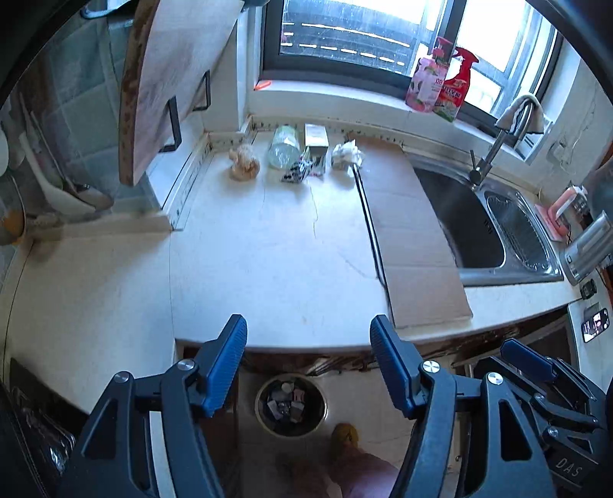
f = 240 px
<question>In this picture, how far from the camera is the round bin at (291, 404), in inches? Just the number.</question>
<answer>33.2</answer>
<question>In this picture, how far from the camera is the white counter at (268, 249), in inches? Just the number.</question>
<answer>14.3</answer>
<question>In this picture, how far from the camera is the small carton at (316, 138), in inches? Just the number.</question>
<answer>19.0</answer>
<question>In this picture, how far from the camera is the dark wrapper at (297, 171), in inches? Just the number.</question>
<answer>17.1</answer>
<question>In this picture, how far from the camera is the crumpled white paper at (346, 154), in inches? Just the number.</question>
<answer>17.9</answer>
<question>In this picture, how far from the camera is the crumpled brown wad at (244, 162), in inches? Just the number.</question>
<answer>16.2</answer>
